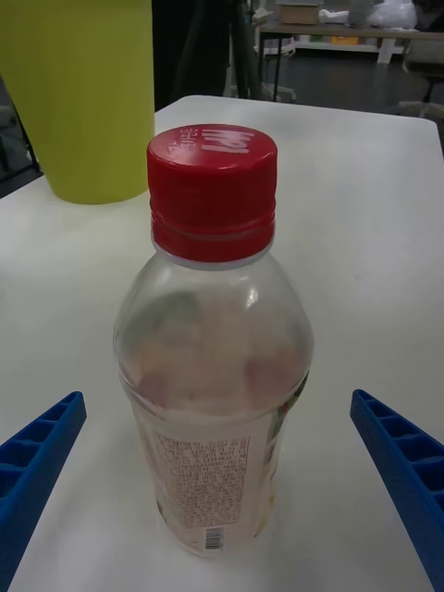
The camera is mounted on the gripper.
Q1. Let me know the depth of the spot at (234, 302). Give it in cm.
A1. About 9.4 centimetres.

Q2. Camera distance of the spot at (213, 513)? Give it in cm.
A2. 15.7 centimetres, roughly.

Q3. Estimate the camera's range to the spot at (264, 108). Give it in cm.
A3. Approximately 86.1 centimetres.

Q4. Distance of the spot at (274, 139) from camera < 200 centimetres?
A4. yes

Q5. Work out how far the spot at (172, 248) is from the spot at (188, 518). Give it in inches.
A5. I'd say 5.3 inches.

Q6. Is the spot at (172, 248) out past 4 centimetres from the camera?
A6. yes

